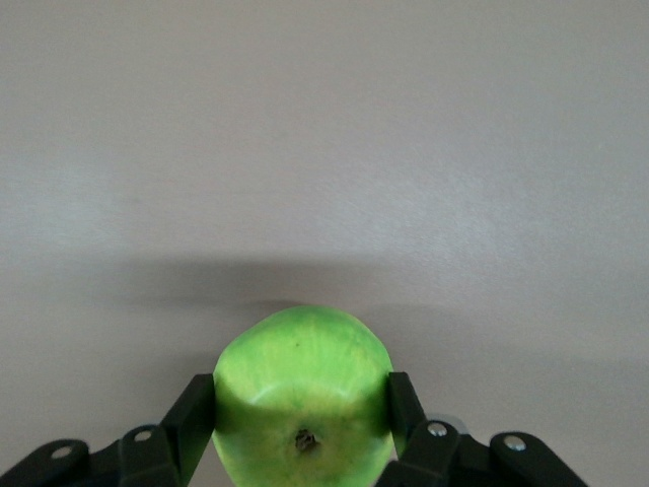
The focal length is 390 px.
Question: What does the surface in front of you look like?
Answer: It is a plain, smooth, light grey surface with a slight sheen.

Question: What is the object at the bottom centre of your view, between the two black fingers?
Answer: A green apple.

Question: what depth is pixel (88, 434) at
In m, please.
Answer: 0.250

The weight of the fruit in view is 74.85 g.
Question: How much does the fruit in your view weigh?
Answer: The fruit weighs 74.85 g.

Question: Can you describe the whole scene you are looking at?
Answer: My two black gripper fingers are on either side of a green apple at the bottom of the view. Behind it is a plain light grey surface with soft shadows and faint reflections, and nothing else is on it.

